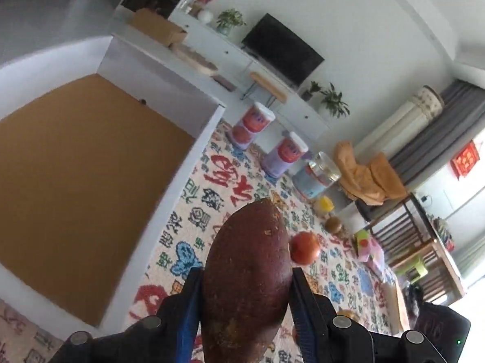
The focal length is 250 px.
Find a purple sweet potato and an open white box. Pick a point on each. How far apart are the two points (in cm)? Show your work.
Purple sweet potato: pixel (246, 286), depth ~ 9.6 cm
Open white box: pixel (57, 189), depth ~ 25.7 cm
Difference across the image ~ 24.8 cm
Depth difference = 25.7 - 9.6 = 16.1 cm
Total distance = sqrt(difference across the image**2 + depth difference**2) = sqrt(24.8**2 + 16.1**2) = 29.6 cm
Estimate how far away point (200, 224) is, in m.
0.400
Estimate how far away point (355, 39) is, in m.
2.206
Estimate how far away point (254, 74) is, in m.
2.426
